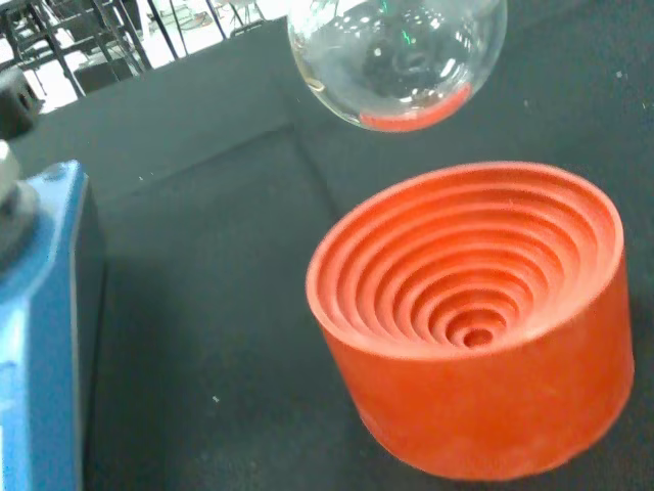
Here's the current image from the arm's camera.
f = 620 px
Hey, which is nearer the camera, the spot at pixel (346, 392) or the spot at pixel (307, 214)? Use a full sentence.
Comparing how far the spot at pixel (346, 392) and the spot at pixel (307, 214) are from the camera, the nearer is the spot at pixel (346, 392).
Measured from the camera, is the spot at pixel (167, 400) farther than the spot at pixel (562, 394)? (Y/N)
Y
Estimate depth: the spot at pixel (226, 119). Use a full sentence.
In this image, the depth of the spot at pixel (226, 119) is roughly 50.5 centimeters.
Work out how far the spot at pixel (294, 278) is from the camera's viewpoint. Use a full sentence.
The spot at pixel (294, 278) appears at a camera distance of 29.3 centimeters.
